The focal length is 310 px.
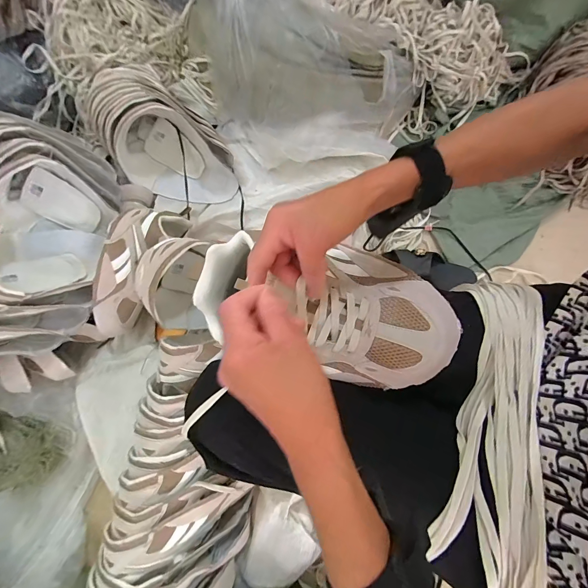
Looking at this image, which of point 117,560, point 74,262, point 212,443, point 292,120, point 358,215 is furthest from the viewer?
point 292,120

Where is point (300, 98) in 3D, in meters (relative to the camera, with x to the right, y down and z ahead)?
(0.018, -0.423, 0.666)

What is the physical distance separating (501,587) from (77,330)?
0.717 m

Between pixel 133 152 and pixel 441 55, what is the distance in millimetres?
733

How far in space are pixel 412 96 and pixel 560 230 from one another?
50.0 cm

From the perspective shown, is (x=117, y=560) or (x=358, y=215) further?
(x=117, y=560)

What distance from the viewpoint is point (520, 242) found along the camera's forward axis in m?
0.677

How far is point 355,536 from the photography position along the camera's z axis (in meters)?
0.177

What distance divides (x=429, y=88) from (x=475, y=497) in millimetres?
872

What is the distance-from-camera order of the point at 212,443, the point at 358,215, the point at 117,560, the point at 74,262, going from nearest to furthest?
1. the point at 358,215
2. the point at 212,443
3. the point at 117,560
4. the point at 74,262

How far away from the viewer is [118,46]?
2.376ft

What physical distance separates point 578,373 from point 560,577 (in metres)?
0.161

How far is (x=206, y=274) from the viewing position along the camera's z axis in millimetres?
334

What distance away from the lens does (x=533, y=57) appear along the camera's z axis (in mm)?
696

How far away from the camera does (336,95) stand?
0.678 meters

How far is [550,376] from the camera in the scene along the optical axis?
0.288 metres

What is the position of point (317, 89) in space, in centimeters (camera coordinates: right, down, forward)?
(5.5, -44.1, 66.3)

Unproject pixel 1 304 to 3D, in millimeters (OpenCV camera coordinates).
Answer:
(-457, 16, 524)

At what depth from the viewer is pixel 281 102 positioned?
666 millimetres

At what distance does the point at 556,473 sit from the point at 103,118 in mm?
895

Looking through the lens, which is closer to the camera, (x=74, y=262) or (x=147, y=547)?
(x=147, y=547)

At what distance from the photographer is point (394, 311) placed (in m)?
0.307

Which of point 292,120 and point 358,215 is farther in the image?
point 292,120
